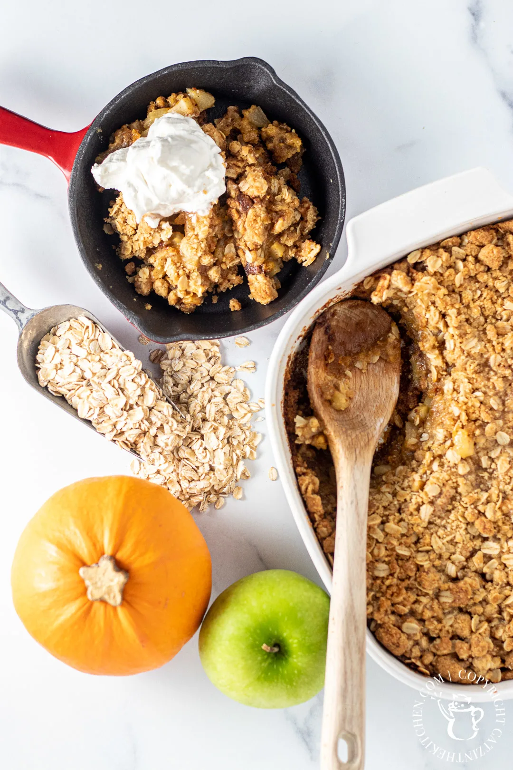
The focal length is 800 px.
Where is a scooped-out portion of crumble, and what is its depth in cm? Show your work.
Position in the image: (231, 221)
Endpoints: (166, 298), (277, 121)
Span in the image = sqrt((277 - 166)^2 + (298 - 121)^2) = 209 px
Actual span: about 12.8 cm
Depth = focal length * actual span / span in the image = 800 * 12.8 / 209 = 49.0 cm
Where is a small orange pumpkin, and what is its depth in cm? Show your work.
Position in the image: (111, 576)
Endpoints: (79, 670), (144, 482)
Span in the image = sqrt((144 - 79)^2 + (670 - 482)^2) = 199 px
Actual span: about 11.1 cm
Depth = focal length * actual span / span in the image = 800 * 11.1 / 199 = 44.6 cm
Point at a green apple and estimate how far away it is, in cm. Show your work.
Position in the image: (267, 639)
Endpoints: (244, 702), (293, 573)
Span in the image = sqrt((293 - 244)^2 + (702 - 573)^2) = 138 px
Actual span: about 7.9 cm
Depth = focal length * actual span / span in the image = 800 * 7.9 / 138 = 45.8 cm
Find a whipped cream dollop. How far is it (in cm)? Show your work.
Position in the image: (166, 171)
Endpoints: (97, 182), (223, 160)
Span in the image = sqrt((223 - 97)^2 + (182 - 160)^2) = 128 px
Actual span: about 7.3 cm
Depth = focal length * actual span / span in the image = 800 * 7.3 / 128 = 45.6 cm
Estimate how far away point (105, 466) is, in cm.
52.7
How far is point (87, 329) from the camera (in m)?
0.504
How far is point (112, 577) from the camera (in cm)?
42.8
